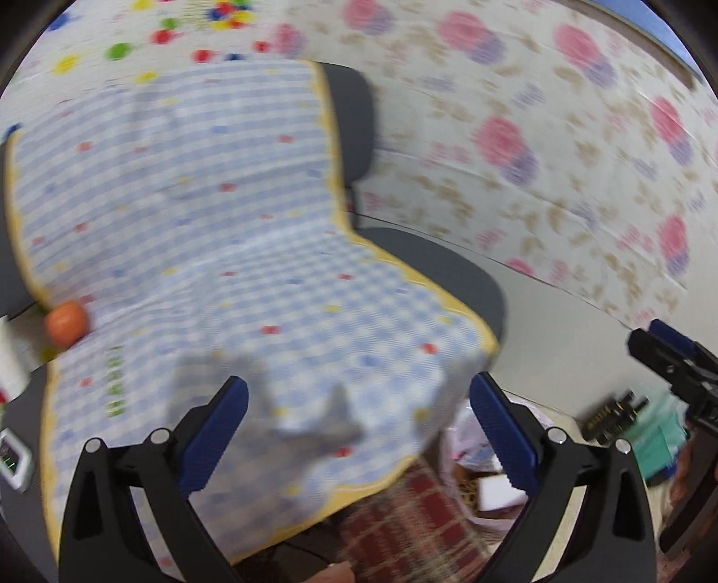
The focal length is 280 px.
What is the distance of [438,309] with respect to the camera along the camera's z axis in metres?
0.353

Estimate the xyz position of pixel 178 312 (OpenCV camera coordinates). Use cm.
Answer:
(-24.1, 1.3, 31.5)

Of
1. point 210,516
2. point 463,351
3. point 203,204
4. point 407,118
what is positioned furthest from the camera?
point 407,118

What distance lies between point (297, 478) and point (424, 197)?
618 millimetres

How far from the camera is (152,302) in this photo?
331mm

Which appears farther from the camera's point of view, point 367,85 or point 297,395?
point 367,85

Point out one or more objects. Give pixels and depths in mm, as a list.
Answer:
- blue-checked tabletop [202,224]: 382 mm

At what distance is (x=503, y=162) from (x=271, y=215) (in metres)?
0.485

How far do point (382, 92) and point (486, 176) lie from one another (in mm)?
311

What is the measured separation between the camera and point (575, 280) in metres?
0.513

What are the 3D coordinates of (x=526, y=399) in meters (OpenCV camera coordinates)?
(0.564, 0.326, 0.764)

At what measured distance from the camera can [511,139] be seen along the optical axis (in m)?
0.437

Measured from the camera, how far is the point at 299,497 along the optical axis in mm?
193

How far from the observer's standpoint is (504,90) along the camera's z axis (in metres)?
0.381

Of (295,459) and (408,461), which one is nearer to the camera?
(295,459)

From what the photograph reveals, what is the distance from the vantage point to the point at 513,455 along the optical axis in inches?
2.68

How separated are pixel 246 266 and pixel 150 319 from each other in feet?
0.566

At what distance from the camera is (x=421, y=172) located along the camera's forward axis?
584mm
